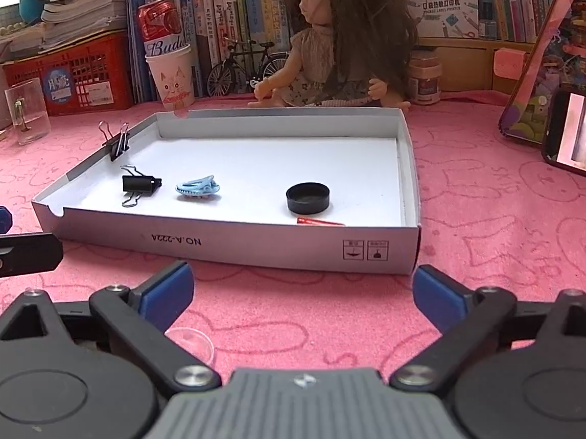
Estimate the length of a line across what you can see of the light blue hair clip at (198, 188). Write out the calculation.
Physical span: about 3.5 cm
Edges: (179, 194), (218, 184)
Apparent span = sqrt((218 - 179)^2 + (194 - 184)^2) = 40 px
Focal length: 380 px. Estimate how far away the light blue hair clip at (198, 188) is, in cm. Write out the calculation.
Depth = focal length * physical span / apparent span = 380 * 3.5 / 40 = 33.2 cm
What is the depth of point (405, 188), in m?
0.28
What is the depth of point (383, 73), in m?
0.46
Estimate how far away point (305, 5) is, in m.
0.47
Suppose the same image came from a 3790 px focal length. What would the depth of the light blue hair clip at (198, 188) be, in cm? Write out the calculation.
Depth = focal length * physical span / apparent span = 3790 * 3.5 / 40 = 331.6 cm
